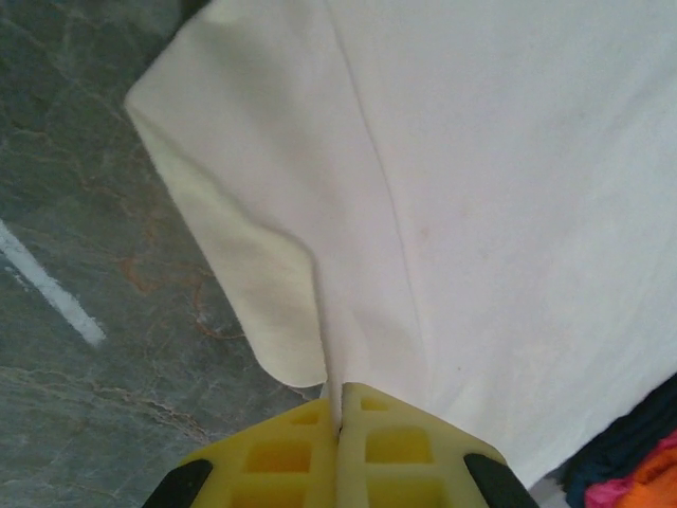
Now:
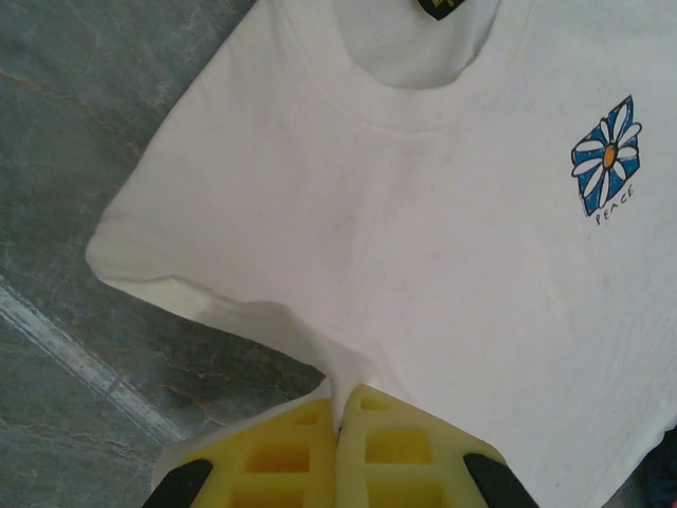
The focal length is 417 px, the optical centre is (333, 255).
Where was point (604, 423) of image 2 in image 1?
[586, 416]
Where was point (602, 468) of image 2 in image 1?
[562, 451]
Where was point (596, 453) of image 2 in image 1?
[566, 439]
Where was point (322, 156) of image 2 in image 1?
[572, 49]
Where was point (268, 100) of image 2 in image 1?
out of view
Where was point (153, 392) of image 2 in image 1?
[232, 342]
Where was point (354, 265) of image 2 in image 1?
[519, 218]
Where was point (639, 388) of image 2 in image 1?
[623, 389]
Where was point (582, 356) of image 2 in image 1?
[611, 356]
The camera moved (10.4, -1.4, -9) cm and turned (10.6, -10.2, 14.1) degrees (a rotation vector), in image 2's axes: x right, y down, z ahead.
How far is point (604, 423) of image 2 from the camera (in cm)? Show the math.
In image 1: (586, 416)
Lens distortion: small
With the camera's turn undone = (586, 416) rotated by (-10.6, 10.2, -14.1) degrees = (784, 449)
Shift in x = 784 - 604 = 180 px
Pixels from centre = 784 - 333 = 451 px
Depth = (focal length * move right - pixels from centre * move ahead) / shift = (417 * 10.4 - 451 * (-9)) / 180 = (4336.8 - (-4059)) / 180 = 8395.8 / 180 = 46.6 cm
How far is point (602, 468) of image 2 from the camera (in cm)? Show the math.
In image 1: (562, 451)
Lens distortion: small
With the camera's turn undone = (562, 451) rotated by (-10.6, 10.2, -14.1) degrees = (770, 501)
Shift in x = 770 - 602 = 168 px
Pixels from centre = 770 - 333 = 437 px
Depth = (focal length * move right - pixels from centre * move ahead) / shift = (417 * 10.4 - 437 * (-9)) / 168 = (4336.8 - (-3933)) / 168 = 8269.8 / 168 = 49.2 cm
